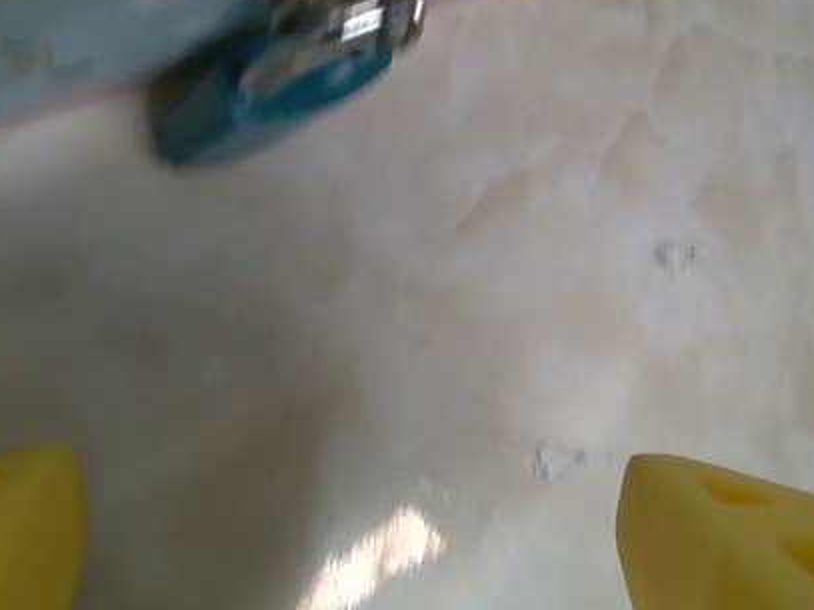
Query: Shift the hand to face the padlock located at <271, 85>: how much over and up or down?
Result: left by 9 mm and up by 46 mm
Query: How far forward along the approach axis does the padlock located at <271, 85> sit relative to the gripper's fingertips?
Result: 14 mm
